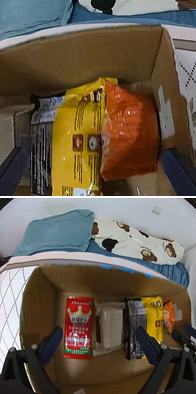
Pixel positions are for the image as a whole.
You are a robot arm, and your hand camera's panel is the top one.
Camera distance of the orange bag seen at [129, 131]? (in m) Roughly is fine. 0.15
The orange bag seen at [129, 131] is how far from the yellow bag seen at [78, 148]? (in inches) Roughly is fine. 2
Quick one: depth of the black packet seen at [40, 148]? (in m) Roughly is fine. 0.19
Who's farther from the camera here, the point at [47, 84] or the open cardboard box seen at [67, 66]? point at [47, 84]
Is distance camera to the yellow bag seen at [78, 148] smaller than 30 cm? yes
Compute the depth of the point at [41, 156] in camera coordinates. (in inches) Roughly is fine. 7
